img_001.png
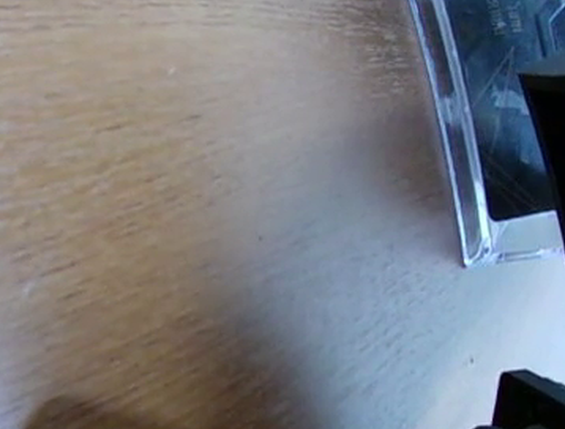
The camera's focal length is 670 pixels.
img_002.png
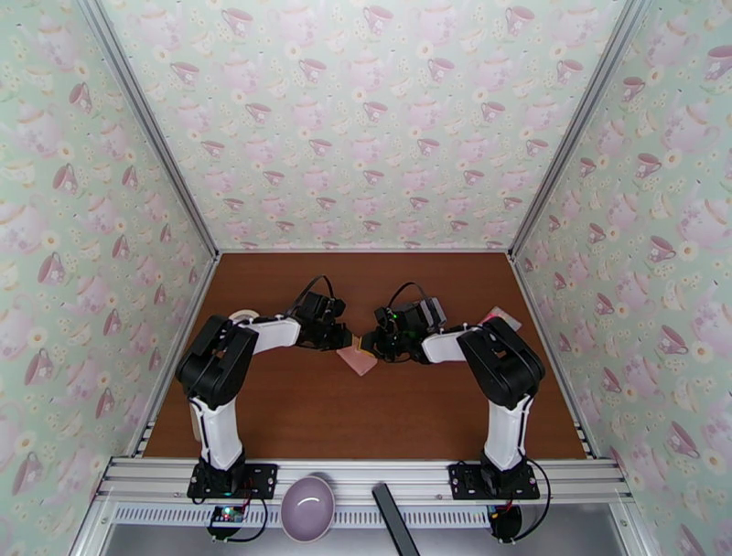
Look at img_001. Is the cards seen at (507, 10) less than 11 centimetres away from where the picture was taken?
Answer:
No.
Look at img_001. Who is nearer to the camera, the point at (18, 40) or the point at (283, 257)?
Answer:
The point at (18, 40).
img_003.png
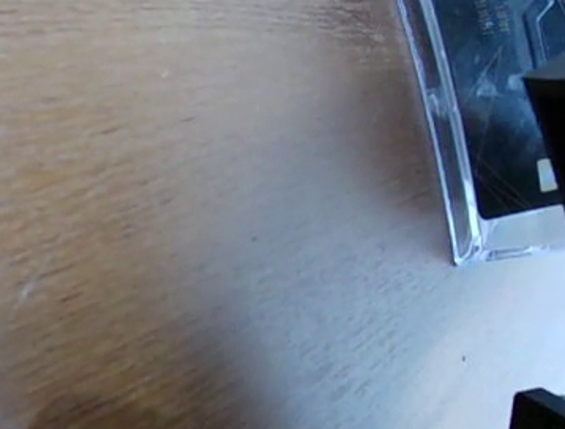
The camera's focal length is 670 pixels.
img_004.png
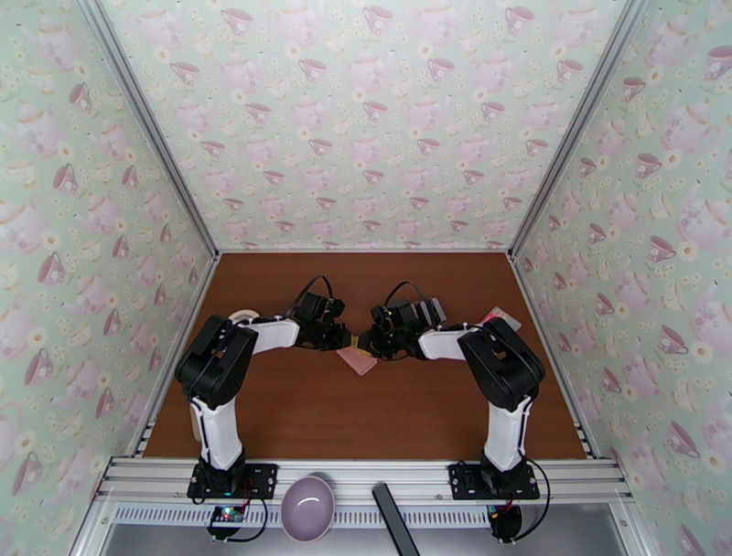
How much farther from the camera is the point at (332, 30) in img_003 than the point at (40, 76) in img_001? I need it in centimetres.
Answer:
6.3 centimetres.
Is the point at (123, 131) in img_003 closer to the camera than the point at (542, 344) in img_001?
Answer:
Yes.
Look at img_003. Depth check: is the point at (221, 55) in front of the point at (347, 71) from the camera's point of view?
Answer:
Yes.
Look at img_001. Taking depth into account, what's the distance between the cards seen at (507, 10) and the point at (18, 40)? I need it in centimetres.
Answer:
Roughly 15.2 centimetres.
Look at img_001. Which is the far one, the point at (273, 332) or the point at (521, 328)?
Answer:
The point at (521, 328).
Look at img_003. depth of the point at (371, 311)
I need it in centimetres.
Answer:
Roughly 16.1 centimetres.
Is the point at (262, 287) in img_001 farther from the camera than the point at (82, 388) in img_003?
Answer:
Yes.
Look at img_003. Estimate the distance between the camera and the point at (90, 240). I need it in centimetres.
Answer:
Roughly 9.3 centimetres.
